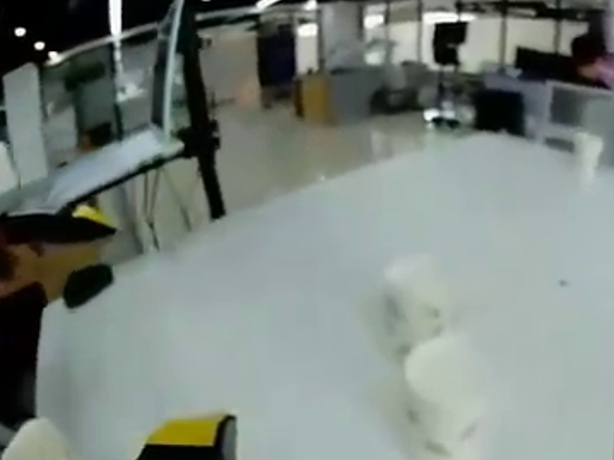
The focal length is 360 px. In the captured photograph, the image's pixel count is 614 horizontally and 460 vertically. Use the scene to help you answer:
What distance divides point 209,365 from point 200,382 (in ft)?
0.075

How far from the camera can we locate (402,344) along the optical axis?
27.3cm

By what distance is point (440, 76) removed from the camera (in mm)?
4549

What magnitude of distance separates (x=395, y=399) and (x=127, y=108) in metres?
6.131

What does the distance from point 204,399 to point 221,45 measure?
6118 millimetres

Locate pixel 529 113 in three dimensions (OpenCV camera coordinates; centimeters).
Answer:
(231.8, -135.3, 329.0)

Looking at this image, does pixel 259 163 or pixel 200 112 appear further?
pixel 259 163

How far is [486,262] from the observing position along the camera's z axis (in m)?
0.404

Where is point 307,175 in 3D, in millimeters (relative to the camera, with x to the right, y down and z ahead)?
(-12, -497, 3324)

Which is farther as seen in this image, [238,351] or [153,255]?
[153,255]

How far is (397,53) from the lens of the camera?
5.060 m

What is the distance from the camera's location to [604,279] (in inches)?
12.77

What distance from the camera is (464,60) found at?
14.908 ft

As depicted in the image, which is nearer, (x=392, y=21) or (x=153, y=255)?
(x=153, y=255)

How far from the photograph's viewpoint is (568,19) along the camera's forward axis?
11.048ft

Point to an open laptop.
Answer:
(96,154)

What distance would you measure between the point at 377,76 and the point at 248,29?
235.9 centimetres

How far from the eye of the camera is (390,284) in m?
0.267
